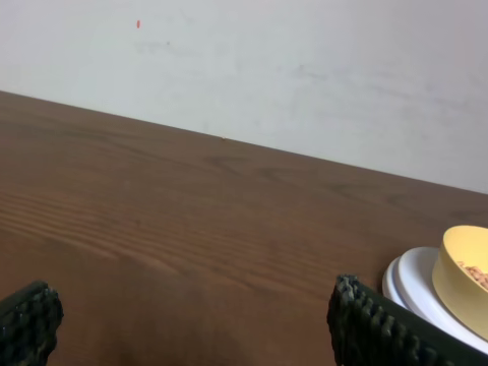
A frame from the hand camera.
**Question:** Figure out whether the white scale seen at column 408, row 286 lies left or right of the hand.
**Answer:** right

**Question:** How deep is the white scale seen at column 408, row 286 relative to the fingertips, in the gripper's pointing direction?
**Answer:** Still 16.5 cm.

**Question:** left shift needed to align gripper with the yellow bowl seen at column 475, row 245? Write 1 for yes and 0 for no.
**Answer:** 0

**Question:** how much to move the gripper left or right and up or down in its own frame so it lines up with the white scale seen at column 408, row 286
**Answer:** Aligning the claw with the white scale seen at column 408, row 286 in the gripper frame takes 20.0 cm right and 15.0 cm down.

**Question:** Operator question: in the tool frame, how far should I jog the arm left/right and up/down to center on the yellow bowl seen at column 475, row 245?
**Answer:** Move the gripper 27.6 cm right and 12.4 cm down.

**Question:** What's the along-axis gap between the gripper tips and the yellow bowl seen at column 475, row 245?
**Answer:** 19.4 cm along the approach axis.

